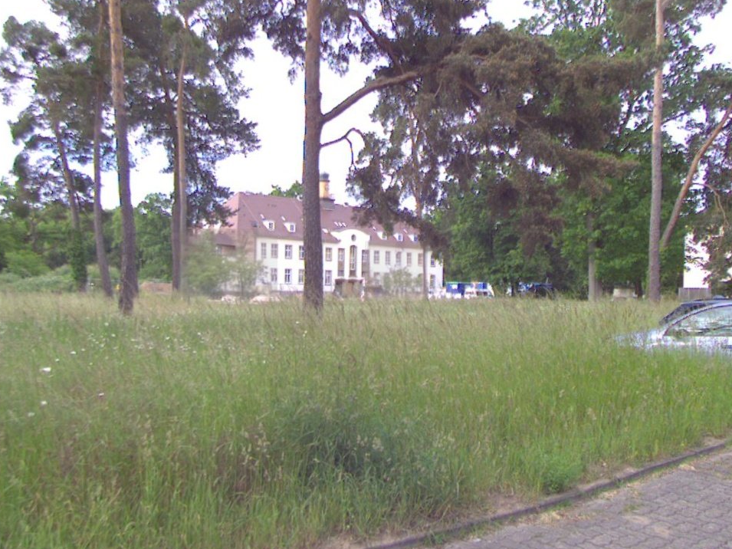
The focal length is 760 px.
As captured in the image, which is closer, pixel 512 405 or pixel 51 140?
pixel 512 405

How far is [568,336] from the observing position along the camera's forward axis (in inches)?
309

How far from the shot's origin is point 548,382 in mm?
6604

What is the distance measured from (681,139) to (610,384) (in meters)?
63.9

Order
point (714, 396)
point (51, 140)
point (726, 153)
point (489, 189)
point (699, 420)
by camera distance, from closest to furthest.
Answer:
point (699, 420) → point (714, 396) → point (489, 189) → point (51, 140) → point (726, 153)

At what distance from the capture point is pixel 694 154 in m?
57.6

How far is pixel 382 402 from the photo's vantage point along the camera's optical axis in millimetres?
5317

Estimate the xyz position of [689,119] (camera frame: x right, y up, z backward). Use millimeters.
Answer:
(24963, 11507, -60478)

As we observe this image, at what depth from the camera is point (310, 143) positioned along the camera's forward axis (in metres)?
16.4

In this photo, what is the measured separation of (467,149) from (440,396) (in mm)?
12011

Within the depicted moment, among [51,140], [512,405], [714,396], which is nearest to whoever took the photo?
[512,405]

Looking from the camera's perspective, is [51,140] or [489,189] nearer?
[489,189]

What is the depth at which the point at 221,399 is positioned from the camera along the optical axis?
4.61 m

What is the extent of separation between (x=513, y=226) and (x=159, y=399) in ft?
38.3

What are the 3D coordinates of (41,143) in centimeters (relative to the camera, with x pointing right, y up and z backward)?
(-2251, 872, -5206)

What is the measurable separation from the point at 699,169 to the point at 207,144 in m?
36.4

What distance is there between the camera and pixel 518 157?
39.8 feet

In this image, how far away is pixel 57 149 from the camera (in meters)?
51.7

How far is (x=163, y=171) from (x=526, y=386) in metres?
52.1

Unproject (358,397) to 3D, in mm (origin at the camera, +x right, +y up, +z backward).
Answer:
(-62, -871, -5571)

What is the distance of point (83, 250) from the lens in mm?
51427

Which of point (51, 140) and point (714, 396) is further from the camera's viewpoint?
point (51, 140)

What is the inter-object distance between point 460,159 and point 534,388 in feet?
34.6
